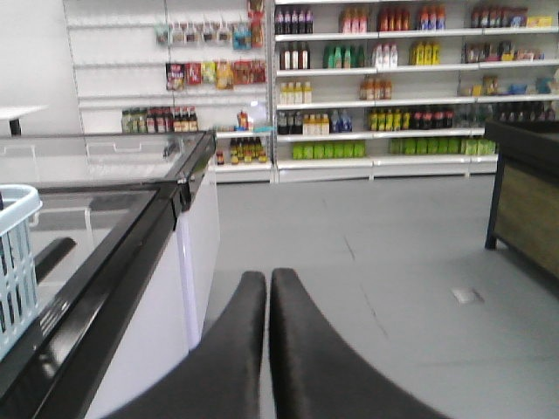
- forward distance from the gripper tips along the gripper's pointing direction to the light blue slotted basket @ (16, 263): 0.283 m
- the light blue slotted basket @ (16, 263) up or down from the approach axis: Down
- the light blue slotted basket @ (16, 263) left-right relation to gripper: Left
